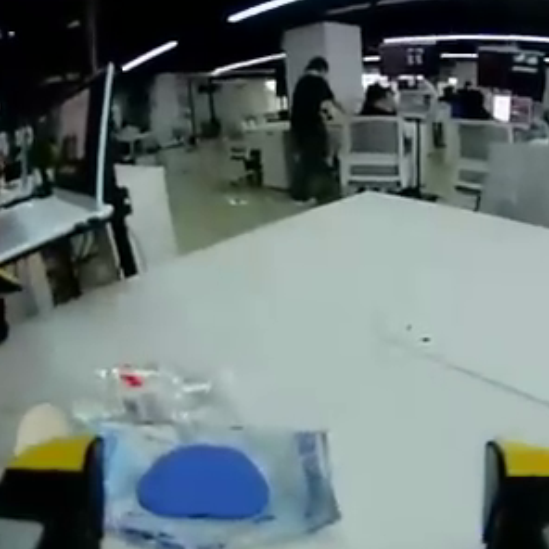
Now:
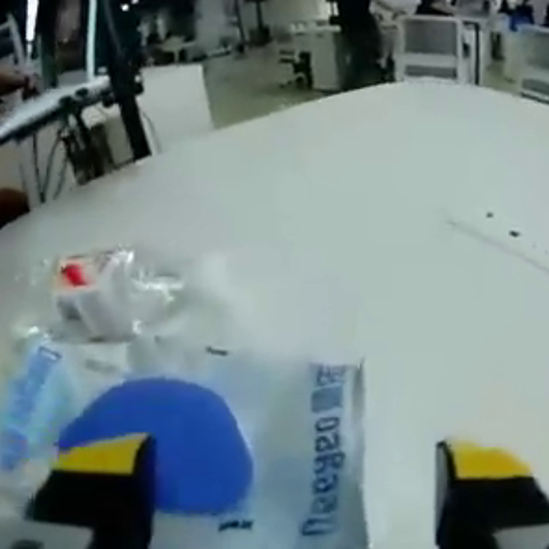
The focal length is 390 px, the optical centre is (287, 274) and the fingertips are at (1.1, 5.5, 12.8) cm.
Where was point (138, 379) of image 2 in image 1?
[185, 446]
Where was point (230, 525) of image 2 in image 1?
[260, 519]
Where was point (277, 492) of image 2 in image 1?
[286, 501]
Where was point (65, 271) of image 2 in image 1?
[125, 378]
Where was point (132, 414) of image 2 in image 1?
[182, 466]
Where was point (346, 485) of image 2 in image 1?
[325, 491]
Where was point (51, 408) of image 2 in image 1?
[124, 468]
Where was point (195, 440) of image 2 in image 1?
[231, 478]
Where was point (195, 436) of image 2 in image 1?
[231, 476]
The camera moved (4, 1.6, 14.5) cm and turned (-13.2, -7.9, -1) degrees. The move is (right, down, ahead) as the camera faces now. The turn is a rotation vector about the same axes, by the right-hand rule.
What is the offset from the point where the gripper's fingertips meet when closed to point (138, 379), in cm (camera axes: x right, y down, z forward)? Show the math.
Same point in image 1: (185, 446)
Lens distortion: significant, but it mostly cancels in the depth
Without the rotation = (185, 446) rotated by (13.2, 7.9, 1) degrees = (244, 343)
Disparity in x = 244 - 138 = 106 px
Pixels from centre = 244 - 287 = -43 px
Depth = (focal length * move right - pixels from centre * move ahead) / disparity = (390 * 4 - (-43) * 14.5) / 106 = (1560 - (-623.5)) / 106 = 2183.5 / 106 = 20.6 cm
Right of the camera ~ -8.5 cm
Down from the camera ~ 6.0 cm
Offset = (right, down, depth) - fingertips = (-8.5, 6.0, 20.6) - (1.1, 5.5, 12.8) = (-9.6, 0.5, 7.8) cm
Between the fingers? no
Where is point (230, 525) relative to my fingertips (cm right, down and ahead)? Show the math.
Same point in image 1: (260, 519)
Lens distortion: too large to triangulate
Depth by eye ~ 14.0 cm
Right of the camera ~ -2.4 cm
Down from the camera ~ 10.7 cm
Offset = (right, down, depth) - fingertips = (-2.4, 10.7, 14.0) - (1.1, 5.5, 12.8) = (-3.5, 5.2, 1.2) cm
Between the fingers? no
